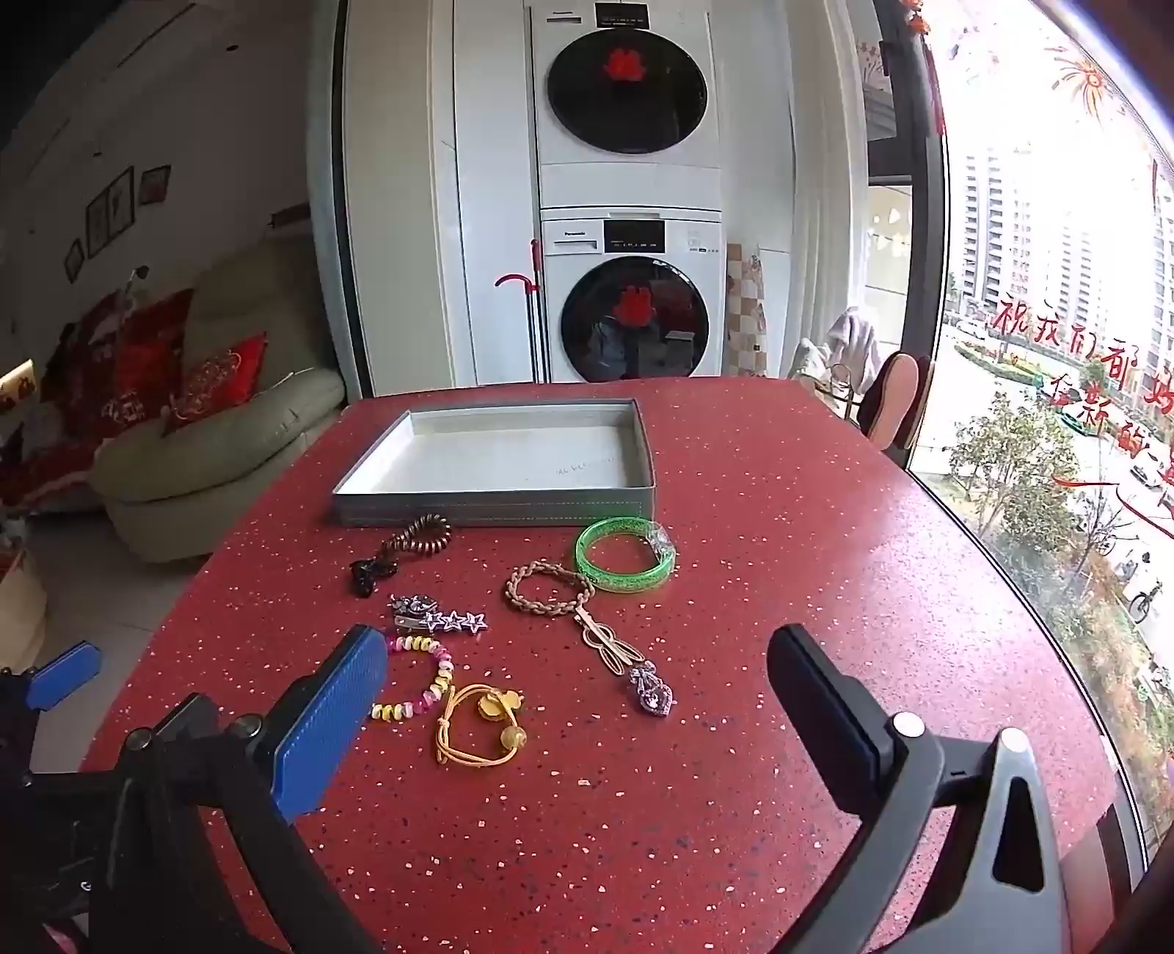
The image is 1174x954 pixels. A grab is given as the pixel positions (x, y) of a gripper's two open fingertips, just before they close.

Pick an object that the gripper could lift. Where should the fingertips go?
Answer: [[332, 579], [422, 569]]

